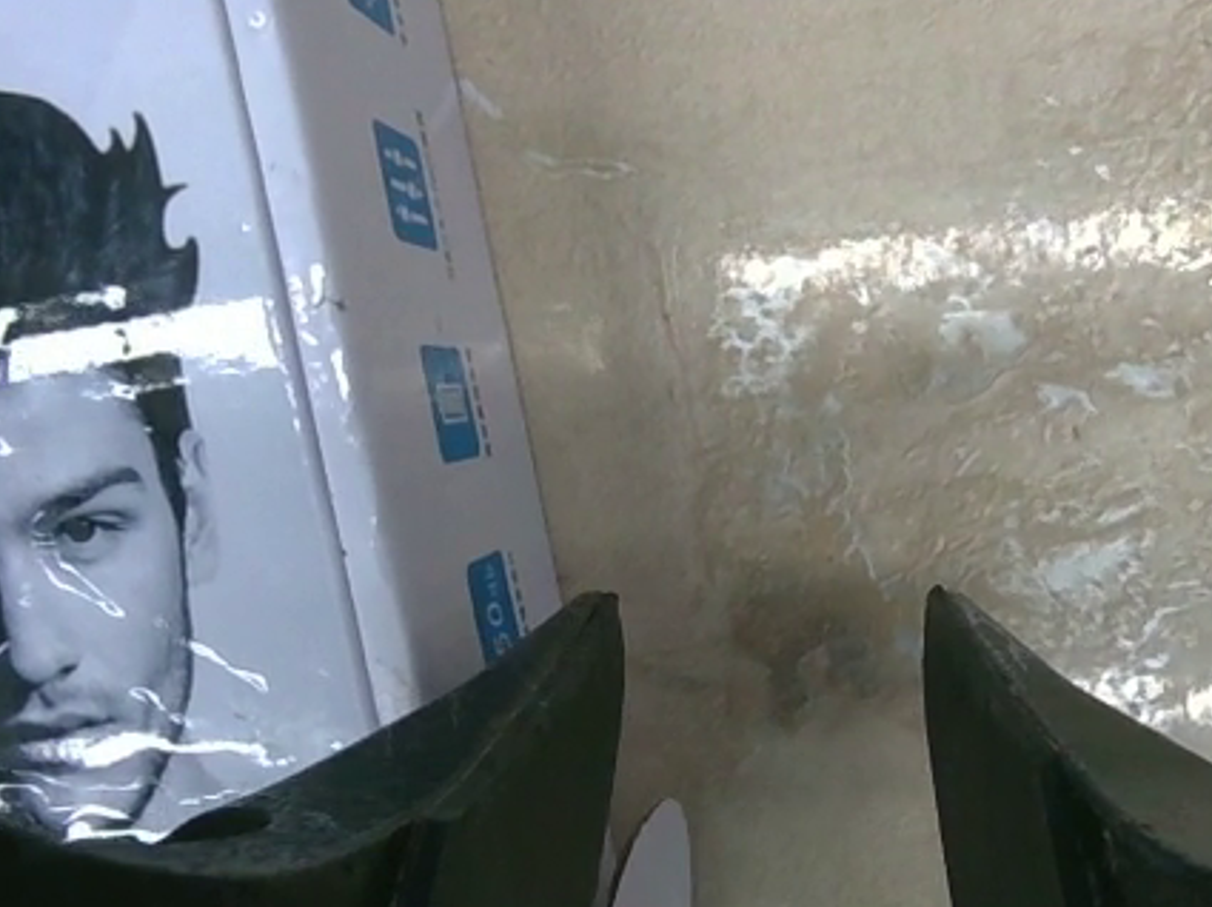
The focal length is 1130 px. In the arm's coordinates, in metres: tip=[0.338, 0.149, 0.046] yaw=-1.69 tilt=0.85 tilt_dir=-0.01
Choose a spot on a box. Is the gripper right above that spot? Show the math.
Box: at (192, 509)
Spot straight below the gripper: (792, 585)
Gap right in the image: about -0.061 m
Gap up in the image: about 0.016 m
Image right, in the arm's axes = (cos(yaw), sin(yaw)) = (cos(-1.69), sin(-1.69)) = (-0.119, -0.993)
Image up, in the arm's axes = (-sin(yaw), cos(yaw)) = (0.993, -0.119)
Move = gap right * image right + gap up * image up = -0.061 * (-0.119, -0.993) + 0.016 * (0.993, -0.119) = (0.023, 0.059) m
Goal = tip + move = (0.338, 0.149) + (0.023, 0.059) = (0.361, 0.208) m
Distance to move = sqrt(0.023^2 + 0.059^2) = 0.063 m
Lined up (within 0.02 m)? 0.063 >= 0.02, so no
